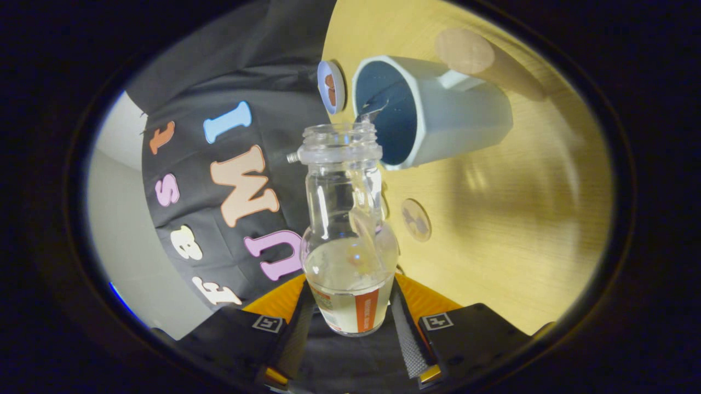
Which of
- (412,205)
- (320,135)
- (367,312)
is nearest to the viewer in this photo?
(320,135)

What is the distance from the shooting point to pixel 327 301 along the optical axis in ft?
0.328

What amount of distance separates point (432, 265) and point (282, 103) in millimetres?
911

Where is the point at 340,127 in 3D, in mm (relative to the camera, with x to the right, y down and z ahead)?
(-7, -41, 77)

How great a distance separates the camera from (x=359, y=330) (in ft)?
0.385

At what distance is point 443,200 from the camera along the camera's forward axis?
0.238 meters

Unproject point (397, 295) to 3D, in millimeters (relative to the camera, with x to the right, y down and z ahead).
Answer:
(29, 73, 107)

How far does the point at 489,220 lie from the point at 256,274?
1024 mm

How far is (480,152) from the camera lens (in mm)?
149

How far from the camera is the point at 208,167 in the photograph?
2.180 feet

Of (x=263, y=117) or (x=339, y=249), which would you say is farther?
(x=263, y=117)

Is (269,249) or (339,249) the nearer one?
(339,249)

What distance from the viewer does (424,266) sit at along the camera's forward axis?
34.7 cm

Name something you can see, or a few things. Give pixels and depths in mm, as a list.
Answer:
- cup (438,109): 67 mm
- bottle (348,230): 93 mm

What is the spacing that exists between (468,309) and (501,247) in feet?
0.462

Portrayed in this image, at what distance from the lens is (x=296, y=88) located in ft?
2.137

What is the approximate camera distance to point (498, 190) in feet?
0.472

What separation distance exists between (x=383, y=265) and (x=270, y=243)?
2.711ft
